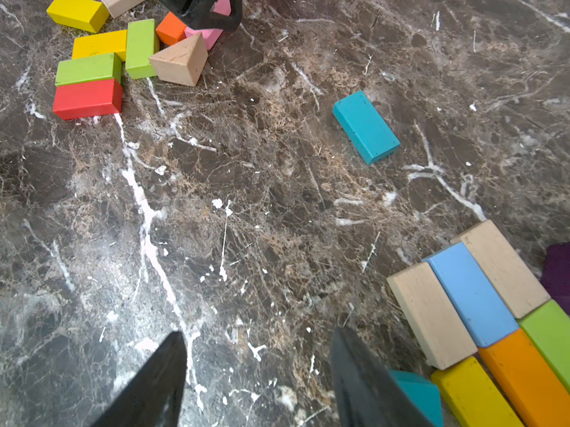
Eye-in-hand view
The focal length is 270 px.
Which direction, left or right, aligns the end effector with the teal block at (373,138)? Answer in a sentence.
From the hand's current position, the teal block at (373,138) is to the right.
What distance is the green brick at (99,67) from the robot's fingertips? (in cm) Answer in a sentence.
Distance from the claw tips to the green brick at (99,67) is estimated at 29.5 cm.
you're the gripper. is the orange brick at (547,408) less than 35 cm from your fingertips?
yes
The teal block at (373,138): does the gripper go up or down in its camera picture to point straight at it? Answer in a sentence.
In my own camera frame, to point at the teal block at (373,138) I have to go up.
